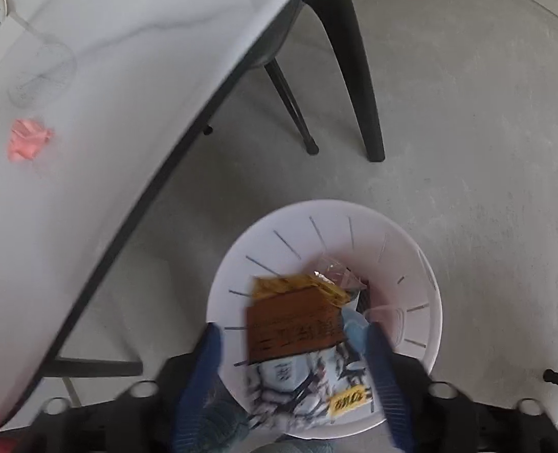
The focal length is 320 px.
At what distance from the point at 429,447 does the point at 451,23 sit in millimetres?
1463

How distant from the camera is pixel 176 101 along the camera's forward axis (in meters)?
0.140

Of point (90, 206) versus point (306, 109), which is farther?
point (306, 109)

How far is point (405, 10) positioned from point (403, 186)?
88.8 cm

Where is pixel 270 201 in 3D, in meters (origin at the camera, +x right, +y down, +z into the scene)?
(-0.025, -0.077, 0.955)

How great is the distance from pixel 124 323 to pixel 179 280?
28.8 cm

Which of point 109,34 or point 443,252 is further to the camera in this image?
point 443,252

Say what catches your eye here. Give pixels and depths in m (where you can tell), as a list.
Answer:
- white bin [416,272]: 0.317 m
- brown snack wrapper [293,323]

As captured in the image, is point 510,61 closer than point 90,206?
No

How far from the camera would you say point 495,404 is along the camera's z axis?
1.920 feet

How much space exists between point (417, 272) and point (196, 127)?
0.889 ft

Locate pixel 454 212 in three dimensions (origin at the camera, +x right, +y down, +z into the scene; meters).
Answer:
(0.482, -0.045, 0.777)

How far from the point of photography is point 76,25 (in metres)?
0.270

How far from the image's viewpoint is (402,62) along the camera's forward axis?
0.977 m

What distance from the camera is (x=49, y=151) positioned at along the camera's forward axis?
0.576 feet

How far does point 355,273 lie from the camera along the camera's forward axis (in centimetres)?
47.0

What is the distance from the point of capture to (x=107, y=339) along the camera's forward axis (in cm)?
99.9

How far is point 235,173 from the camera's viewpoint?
102.7 centimetres
